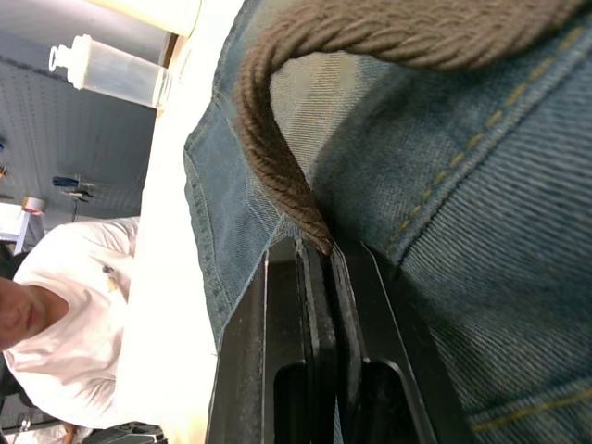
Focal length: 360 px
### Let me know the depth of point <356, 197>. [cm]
9.7 cm

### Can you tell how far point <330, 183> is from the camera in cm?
10.6 cm

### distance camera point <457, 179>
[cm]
7.7 cm

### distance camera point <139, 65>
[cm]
55.3 cm

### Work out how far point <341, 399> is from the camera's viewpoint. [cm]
6.2 cm

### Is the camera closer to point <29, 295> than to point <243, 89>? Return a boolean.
false

